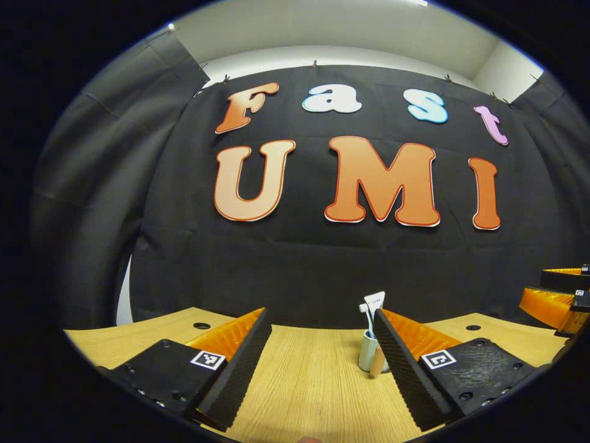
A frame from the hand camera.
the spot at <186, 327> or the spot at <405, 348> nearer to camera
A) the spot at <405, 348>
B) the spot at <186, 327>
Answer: A
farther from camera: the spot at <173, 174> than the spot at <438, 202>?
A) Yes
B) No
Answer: A
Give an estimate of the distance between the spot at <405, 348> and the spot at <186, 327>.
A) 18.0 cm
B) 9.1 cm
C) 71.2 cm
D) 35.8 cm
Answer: C
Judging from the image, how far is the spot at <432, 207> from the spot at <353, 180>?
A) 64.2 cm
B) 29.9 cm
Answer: B
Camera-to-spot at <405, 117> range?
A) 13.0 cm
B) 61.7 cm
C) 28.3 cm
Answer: B
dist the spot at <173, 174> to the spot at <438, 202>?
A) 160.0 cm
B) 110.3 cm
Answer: B
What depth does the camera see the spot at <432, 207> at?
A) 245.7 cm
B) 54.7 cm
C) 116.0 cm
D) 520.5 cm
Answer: B
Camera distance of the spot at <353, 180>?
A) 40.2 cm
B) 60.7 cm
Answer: B
